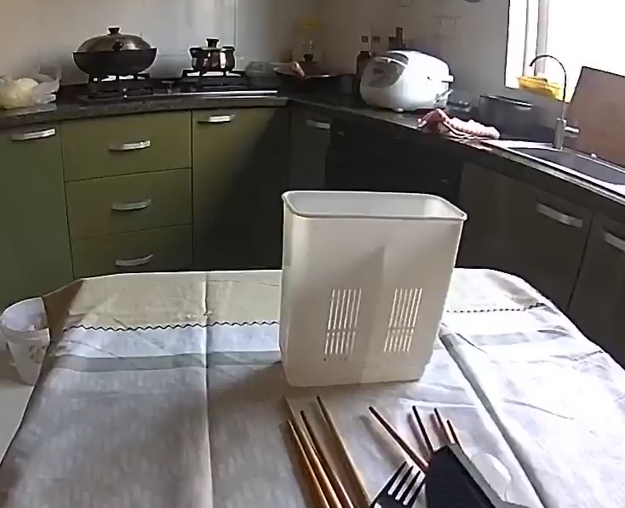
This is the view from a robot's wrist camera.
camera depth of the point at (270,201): 2.09m.
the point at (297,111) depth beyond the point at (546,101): 0.31m.
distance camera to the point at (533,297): 0.66m.
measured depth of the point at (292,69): 2.00m.
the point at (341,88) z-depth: 2.13m.
